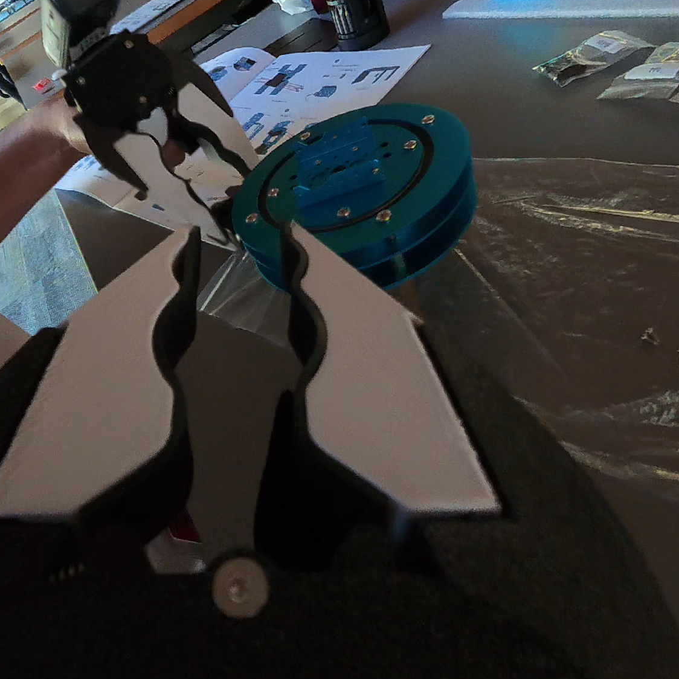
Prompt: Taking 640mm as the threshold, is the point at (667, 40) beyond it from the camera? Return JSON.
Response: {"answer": false}

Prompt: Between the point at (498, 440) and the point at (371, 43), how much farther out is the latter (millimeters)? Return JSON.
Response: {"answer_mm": 416}

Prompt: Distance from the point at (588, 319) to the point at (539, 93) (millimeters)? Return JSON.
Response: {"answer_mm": 200}

